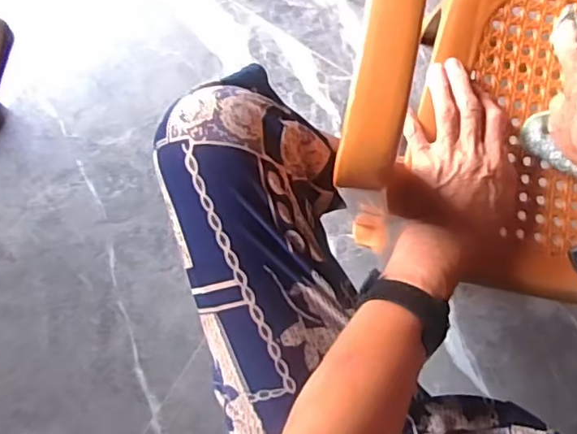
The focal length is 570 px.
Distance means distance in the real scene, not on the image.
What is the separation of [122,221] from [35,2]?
338mm

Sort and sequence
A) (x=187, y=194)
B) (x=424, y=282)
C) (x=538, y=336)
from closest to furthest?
1. (x=424, y=282)
2. (x=187, y=194)
3. (x=538, y=336)

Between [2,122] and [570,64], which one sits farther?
[2,122]

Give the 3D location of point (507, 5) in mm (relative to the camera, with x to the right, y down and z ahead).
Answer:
(193, -186, 468)

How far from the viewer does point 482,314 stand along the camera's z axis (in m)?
0.769

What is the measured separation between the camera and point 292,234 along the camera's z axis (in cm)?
44.2

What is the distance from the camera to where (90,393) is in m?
0.847

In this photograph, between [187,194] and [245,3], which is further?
[245,3]

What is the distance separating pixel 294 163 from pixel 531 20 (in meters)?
0.246

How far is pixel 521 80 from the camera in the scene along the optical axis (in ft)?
1.560

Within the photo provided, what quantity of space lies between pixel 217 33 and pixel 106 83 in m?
0.174

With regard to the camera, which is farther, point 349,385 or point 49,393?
point 49,393

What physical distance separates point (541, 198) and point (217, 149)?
0.905 ft

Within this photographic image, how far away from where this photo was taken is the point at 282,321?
1.418ft

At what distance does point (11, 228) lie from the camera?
33.97 inches

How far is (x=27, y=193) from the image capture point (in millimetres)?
849

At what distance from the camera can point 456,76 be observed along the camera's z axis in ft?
1.470

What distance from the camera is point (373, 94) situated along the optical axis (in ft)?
0.955

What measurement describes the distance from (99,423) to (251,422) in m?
0.483

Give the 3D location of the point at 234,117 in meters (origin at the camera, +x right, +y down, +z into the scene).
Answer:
(-0.038, -0.075, 0.433)

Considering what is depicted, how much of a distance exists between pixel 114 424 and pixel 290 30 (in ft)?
1.993

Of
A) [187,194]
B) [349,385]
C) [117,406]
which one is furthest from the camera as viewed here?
[117,406]

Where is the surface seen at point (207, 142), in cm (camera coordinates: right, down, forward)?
(-5.7, -5.5, 42.7)
